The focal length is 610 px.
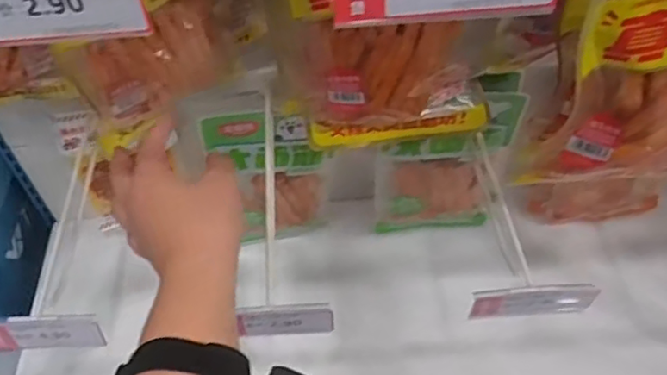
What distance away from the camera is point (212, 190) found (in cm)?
41.7

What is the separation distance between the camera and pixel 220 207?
1.341 feet

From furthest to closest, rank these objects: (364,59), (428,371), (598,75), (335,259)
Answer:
(335,259)
(428,371)
(364,59)
(598,75)

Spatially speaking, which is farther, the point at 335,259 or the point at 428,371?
the point at 335,259

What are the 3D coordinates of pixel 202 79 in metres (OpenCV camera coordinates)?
(-0.126, -0.102, 0.585)

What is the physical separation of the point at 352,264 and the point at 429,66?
1.316ft

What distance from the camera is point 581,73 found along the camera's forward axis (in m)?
0.435

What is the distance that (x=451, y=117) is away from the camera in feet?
1.857

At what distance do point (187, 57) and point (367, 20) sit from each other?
305 mm

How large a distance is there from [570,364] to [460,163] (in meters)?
0.284

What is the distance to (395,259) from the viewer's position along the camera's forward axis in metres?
0.886

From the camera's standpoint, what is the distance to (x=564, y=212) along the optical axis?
875 millimetres

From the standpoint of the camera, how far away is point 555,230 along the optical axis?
0.878 metres

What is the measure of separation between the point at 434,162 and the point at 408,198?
7.2 centimetres

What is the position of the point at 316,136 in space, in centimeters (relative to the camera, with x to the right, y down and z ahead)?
(-1.7, -4.8, 58.9)

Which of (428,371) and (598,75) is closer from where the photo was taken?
(598,75)

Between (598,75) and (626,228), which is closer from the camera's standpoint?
(598,75)

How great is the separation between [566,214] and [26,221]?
809 millimetres

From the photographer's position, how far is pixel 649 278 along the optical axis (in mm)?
832

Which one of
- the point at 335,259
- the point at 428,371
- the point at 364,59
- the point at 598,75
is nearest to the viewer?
the point at 598,75

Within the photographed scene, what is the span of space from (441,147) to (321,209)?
0.662 feet

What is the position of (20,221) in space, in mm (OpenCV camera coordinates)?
(-490, 54, 929)

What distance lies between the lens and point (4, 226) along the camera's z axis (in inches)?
34.49
